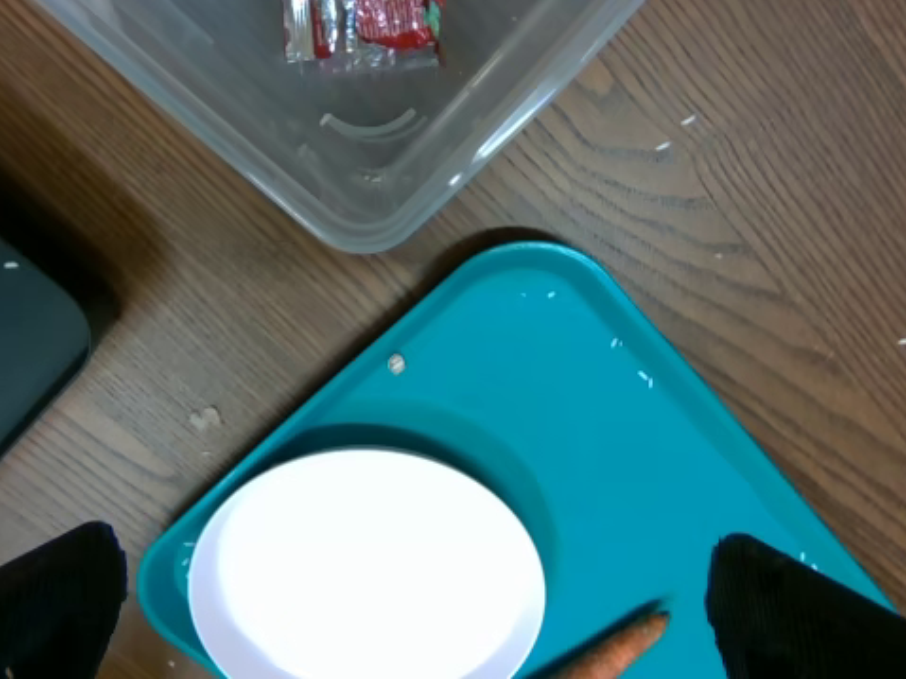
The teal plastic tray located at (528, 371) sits 304 millimeters from the camera.
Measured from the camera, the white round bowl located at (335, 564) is 330 millimeters away.
